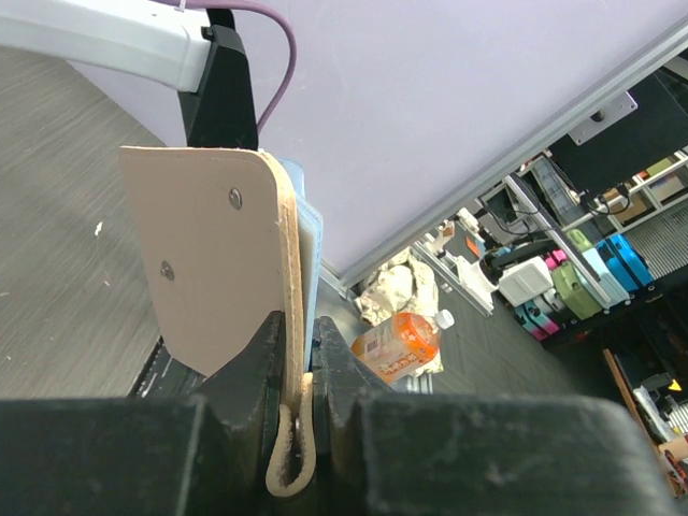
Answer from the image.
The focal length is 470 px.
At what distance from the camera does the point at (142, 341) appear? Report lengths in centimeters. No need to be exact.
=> 58 cm
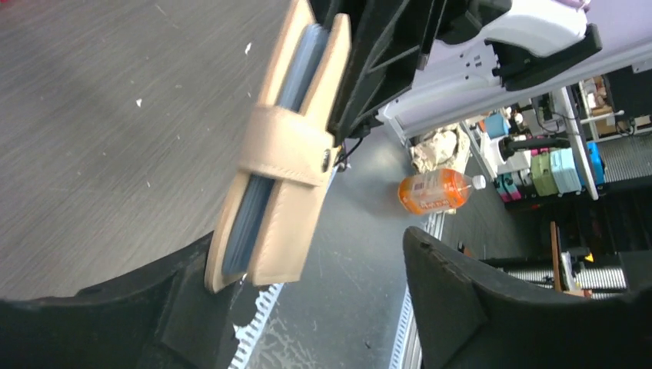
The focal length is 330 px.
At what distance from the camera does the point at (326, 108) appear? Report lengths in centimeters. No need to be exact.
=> 13 cm
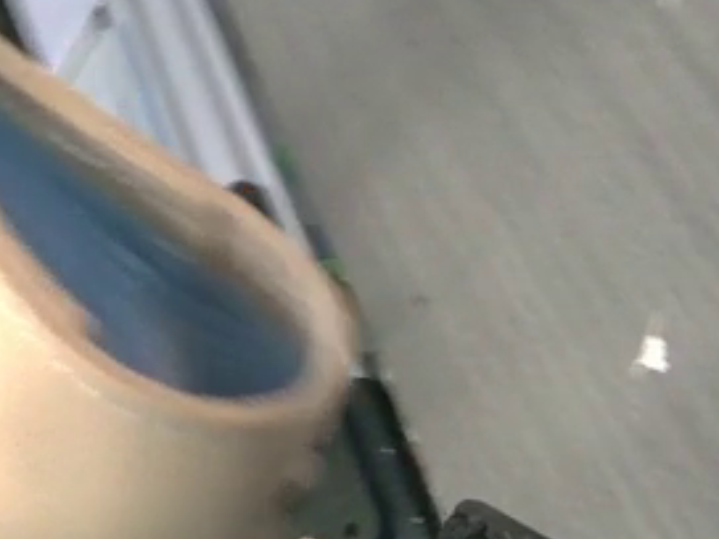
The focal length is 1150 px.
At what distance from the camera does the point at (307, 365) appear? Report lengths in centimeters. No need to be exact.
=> 8 cm
